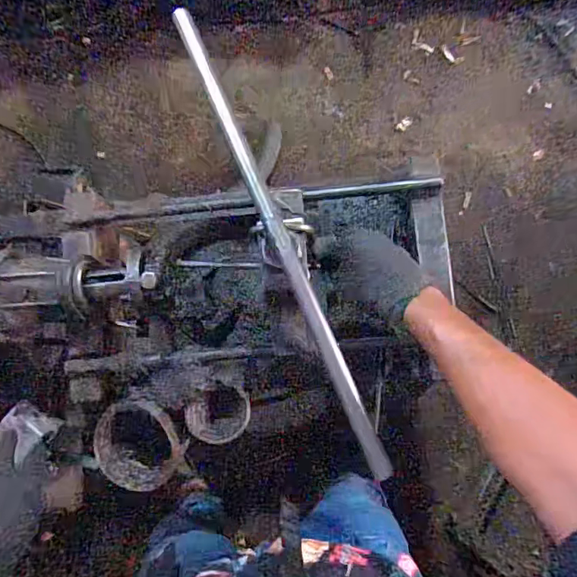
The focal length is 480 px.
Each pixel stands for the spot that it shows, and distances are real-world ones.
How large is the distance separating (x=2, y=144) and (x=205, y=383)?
132.0cm

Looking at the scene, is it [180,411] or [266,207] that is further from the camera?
[180,411]

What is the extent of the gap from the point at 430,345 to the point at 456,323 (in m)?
0.032

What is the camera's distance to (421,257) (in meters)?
0.634

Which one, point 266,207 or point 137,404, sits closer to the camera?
point 266,207

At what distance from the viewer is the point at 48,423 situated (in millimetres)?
704

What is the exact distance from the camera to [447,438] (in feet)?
1.366

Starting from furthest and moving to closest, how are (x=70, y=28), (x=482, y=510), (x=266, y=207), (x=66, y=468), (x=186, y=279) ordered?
(x=70, y=28) > (x=66, y=468) > (x=186, y=279) > (x=266, y=207) > (x=482, y=510)

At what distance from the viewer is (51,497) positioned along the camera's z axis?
0.702m

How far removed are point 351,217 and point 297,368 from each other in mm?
235

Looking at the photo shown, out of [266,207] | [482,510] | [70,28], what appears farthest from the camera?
[70,28]

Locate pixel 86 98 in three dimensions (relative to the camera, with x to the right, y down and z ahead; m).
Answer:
(-0.624, -0.588, 1.487)

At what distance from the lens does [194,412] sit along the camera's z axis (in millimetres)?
661

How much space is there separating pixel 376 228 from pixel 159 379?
0.375 metres

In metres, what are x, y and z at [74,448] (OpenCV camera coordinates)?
(-0.322, 0.241, 0.716)

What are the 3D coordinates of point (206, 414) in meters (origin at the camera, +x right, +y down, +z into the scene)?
(-0.115, 0.176, 0.665)

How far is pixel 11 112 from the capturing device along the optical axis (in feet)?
5.015

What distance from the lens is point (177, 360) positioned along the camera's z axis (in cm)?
65.2

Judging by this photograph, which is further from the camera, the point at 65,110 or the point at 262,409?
the point at 65,110

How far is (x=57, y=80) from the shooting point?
4.910 ft

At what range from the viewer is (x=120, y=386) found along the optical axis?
0.662 m

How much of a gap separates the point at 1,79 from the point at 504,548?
1.775 m

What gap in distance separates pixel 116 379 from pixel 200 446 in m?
0.150
